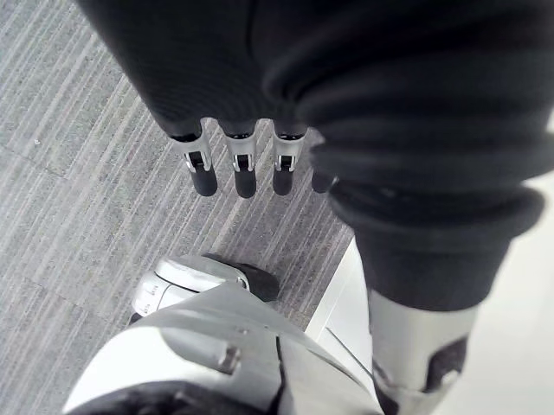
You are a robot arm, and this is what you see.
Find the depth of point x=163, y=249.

Roughly 52.6 centimetres.

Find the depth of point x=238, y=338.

Roughly 10.3 centimetres.

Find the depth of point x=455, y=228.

Roughly 5.8 centimetres.

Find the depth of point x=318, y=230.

Roughly 54.0 centimetres.

